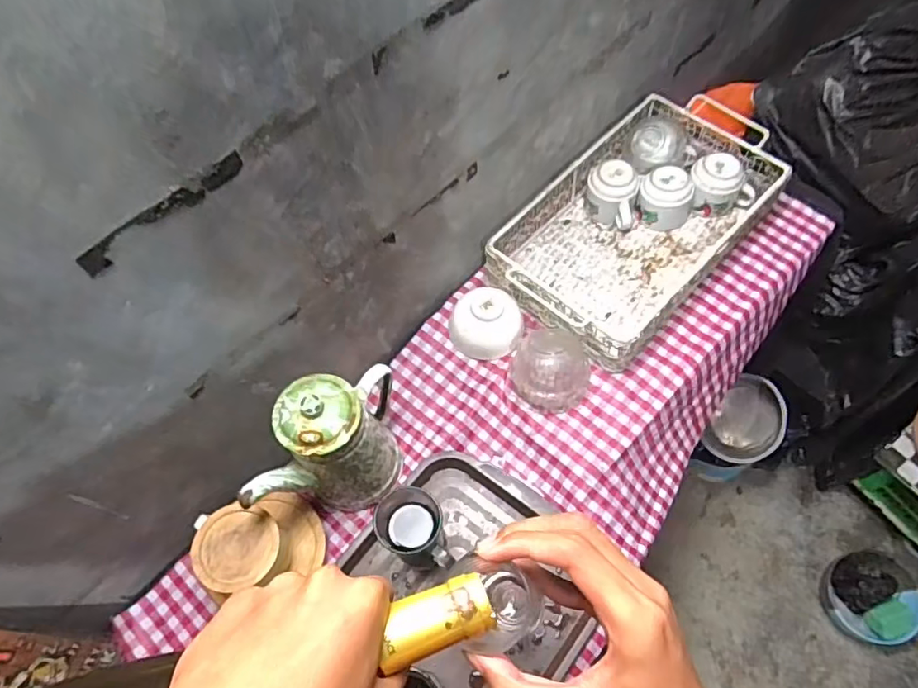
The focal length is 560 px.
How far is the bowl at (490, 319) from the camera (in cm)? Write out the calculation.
Edge pixels: (448, 323), (523, 323)
Physical span ≈ 10.9 cm
Apparent span = 523 - 448 = 75 px
Distance from the camera = focal length * physical span / apparent span = 560 * 10.9 / 75 = 81.4 cm
